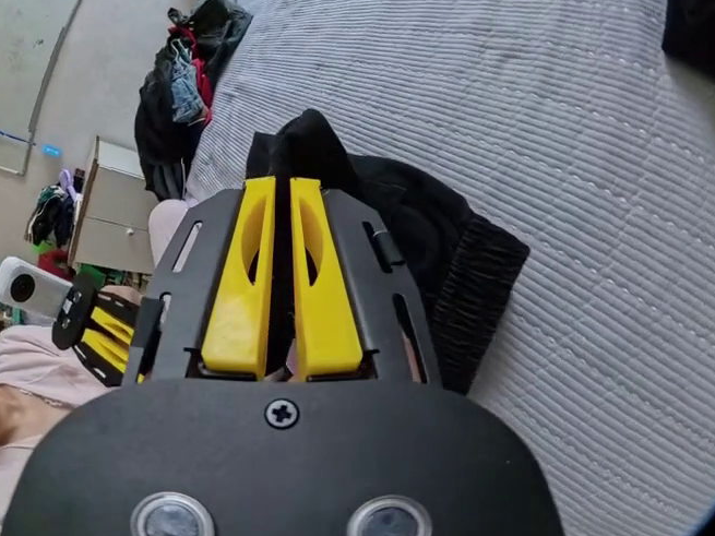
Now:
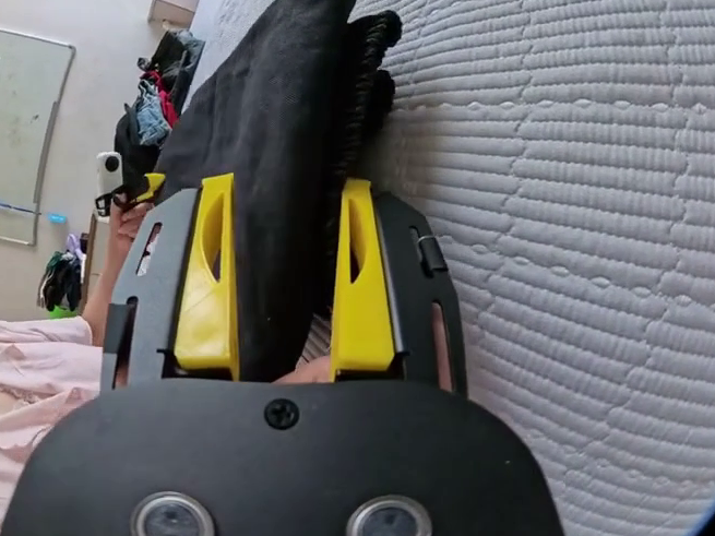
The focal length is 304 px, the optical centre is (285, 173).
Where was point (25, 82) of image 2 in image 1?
[34, 2]
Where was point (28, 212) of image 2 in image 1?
[22, 141]
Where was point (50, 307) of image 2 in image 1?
[37, 242]
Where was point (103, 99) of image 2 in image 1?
[115, 32]
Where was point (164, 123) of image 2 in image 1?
[198, 100]
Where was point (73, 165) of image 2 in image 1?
[75, 96]
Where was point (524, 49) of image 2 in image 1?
[576, 322]
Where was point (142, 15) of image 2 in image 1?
out of view
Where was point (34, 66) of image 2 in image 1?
out of view
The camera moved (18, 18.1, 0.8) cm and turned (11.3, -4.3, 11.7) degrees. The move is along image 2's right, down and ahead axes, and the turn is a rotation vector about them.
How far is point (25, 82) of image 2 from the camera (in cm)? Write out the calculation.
Match in image 1: (34, 2)
Lens distortion: too large to triangulate
Depth: about 159.1 cm
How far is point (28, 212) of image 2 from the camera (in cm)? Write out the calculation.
Match in image 1: (22, 141)
Lens distortion: too large to triangulate
Depth: about 164.3 cm
